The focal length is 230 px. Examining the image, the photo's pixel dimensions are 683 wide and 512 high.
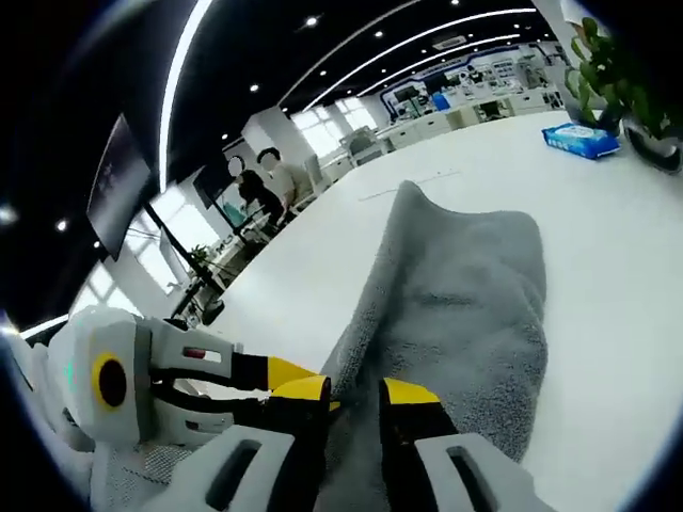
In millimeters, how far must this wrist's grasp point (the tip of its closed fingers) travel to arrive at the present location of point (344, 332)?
111

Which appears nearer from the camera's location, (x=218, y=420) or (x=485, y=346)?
(x=218, y=420)

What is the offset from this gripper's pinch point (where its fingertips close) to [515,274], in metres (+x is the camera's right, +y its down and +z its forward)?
(0.122, -0.052, 0.018)

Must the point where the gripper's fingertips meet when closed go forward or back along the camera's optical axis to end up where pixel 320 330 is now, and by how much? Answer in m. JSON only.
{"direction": "forward", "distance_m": 0.137}

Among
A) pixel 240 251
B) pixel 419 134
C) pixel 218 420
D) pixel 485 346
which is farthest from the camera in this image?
pixel 419 134

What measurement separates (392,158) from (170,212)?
384.0cm

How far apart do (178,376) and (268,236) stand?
2.100m

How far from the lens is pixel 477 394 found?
0.104 meters

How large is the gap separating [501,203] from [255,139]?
4.105 m

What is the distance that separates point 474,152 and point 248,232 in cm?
191.0

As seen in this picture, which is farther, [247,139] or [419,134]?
[247,139]

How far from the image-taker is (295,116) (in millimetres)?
4244

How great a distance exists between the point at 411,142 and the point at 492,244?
2.604 metres

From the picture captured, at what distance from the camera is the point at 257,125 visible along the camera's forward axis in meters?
2.958

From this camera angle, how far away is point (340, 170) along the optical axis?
2.895m

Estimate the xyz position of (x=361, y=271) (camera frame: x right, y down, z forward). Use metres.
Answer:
(0.015, 0.001, 0.316)

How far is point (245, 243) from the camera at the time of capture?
71.87 inches

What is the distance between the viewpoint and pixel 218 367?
10.7 cm

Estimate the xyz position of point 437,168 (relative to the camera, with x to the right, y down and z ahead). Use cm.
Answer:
(21.3, -25.3, 48.5)

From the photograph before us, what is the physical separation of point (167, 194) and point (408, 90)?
5447mm

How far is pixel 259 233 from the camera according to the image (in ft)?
6.483

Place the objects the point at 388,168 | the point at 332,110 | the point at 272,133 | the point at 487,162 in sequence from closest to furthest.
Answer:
1. the point at 487,162
2. the point at 388,168
3. the point at 272,133
4. the point at 332,110

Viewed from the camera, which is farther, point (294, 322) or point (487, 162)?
point (487, 162)

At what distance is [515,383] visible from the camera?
9.3 centimetres

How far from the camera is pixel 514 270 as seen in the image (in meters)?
0.150

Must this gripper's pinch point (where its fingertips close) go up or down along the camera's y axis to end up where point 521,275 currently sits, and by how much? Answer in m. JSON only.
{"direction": "up", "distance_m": 0.051}

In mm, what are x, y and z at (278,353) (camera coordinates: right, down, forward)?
(-96, 110, 274)
